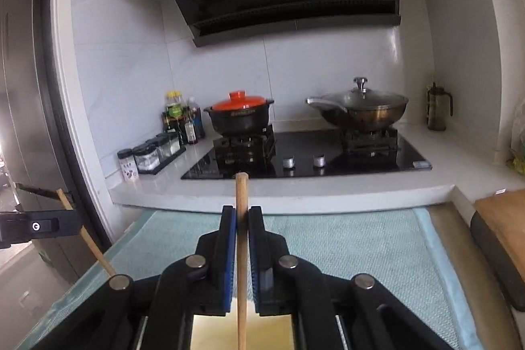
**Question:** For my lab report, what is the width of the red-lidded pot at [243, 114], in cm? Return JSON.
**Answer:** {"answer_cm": 20.0}

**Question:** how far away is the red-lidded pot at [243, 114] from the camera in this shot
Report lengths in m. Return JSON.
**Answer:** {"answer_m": 0.793}

